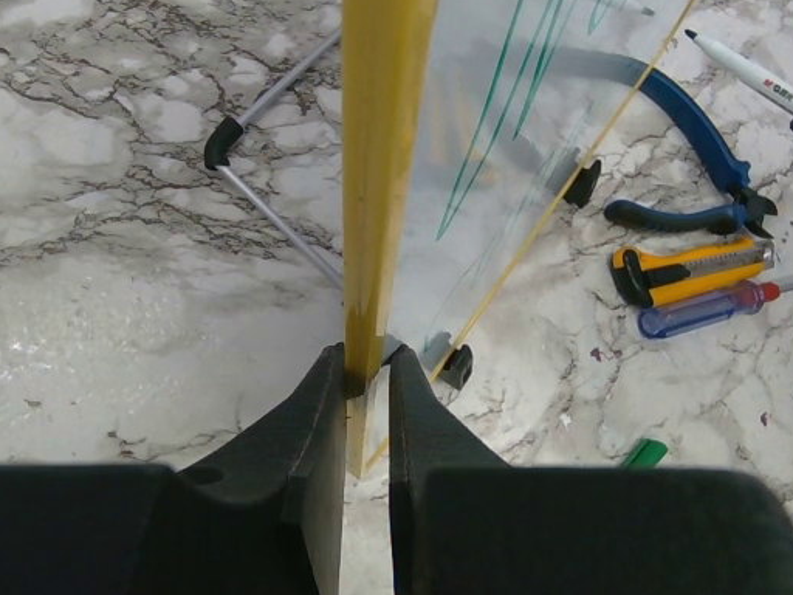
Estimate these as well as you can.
1. How long is a straight line from the fingertips to the yellow utility knife (m)? Digits only.
0.272
2. How far away along the pointing direction is the white marker seen at (745, 68) from the gripper fingertips (m)? Digits only.
0.184
3. For alignment with the white marker seen at (745, 68), what lateral step should the arm take (m)? Digits only. Use signs: + is right.
+0.174
